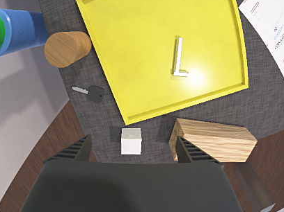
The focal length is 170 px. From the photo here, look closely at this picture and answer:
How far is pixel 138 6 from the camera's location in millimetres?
214

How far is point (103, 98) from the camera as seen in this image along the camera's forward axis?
0.275 metres

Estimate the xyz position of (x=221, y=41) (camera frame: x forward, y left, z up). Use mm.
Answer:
(242, -130, 106)

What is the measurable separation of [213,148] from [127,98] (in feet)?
0.565

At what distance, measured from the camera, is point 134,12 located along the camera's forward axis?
218 mm

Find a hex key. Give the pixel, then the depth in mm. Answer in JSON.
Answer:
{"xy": [178, 60], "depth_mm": 244}

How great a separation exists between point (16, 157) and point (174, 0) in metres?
0.598

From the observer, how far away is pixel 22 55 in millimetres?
540

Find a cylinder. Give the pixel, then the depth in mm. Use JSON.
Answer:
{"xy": [67, 48], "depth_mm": 167}

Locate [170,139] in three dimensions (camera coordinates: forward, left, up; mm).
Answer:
(312, -55, -64)

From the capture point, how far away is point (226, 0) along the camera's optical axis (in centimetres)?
21.2

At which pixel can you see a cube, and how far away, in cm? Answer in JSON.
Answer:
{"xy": [131, 141], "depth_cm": 27.5}

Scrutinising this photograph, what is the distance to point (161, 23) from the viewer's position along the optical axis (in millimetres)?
227

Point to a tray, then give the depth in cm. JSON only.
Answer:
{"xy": [147, 42], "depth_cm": 23.9}

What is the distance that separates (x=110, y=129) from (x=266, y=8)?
379 millimetres

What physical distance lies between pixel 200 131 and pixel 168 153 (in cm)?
9.7

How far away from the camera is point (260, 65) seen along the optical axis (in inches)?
10.41

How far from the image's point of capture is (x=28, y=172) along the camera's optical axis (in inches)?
64.03

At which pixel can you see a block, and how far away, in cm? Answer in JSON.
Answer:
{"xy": [215, 139], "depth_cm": 26.2}
